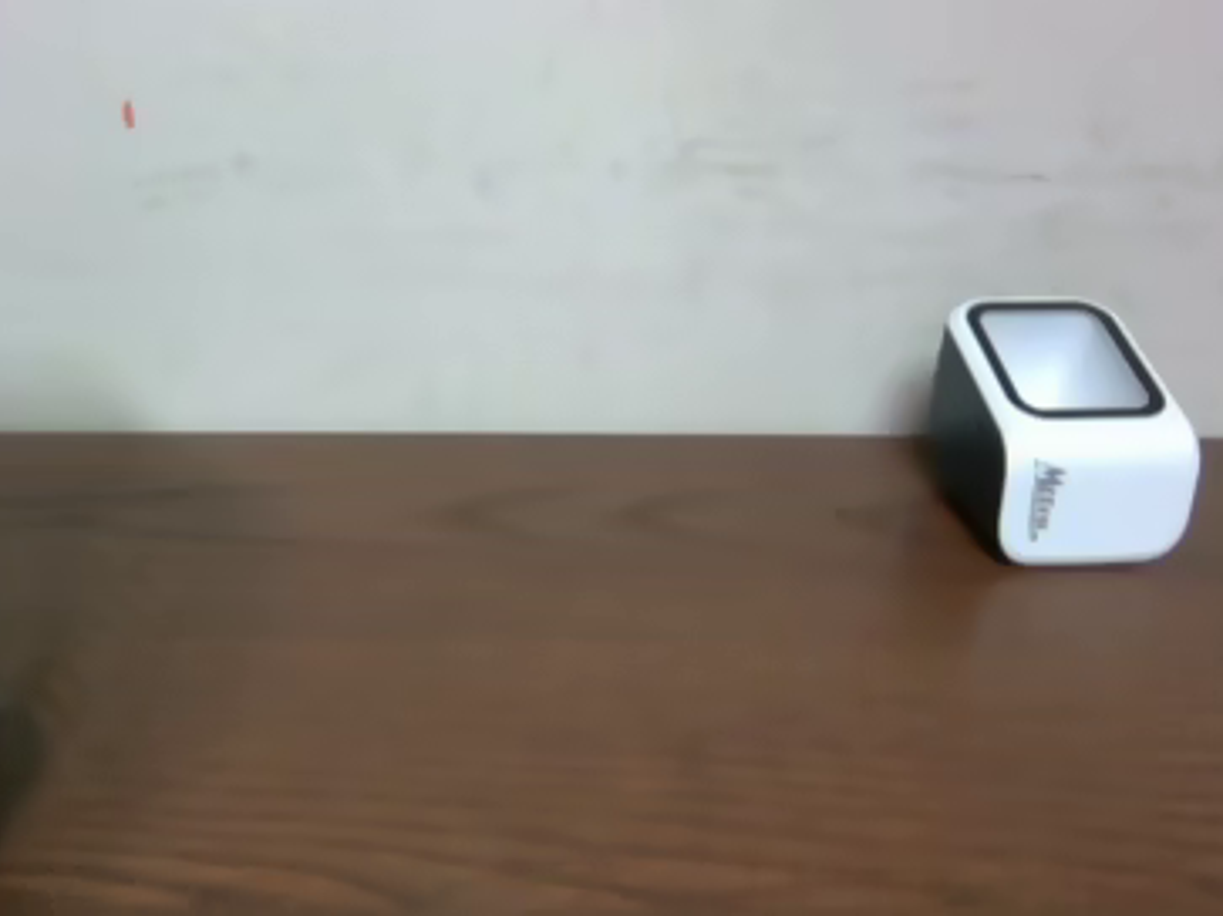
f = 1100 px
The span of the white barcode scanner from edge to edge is 119 millimeters.
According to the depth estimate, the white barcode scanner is 464 millimeters from the camera.
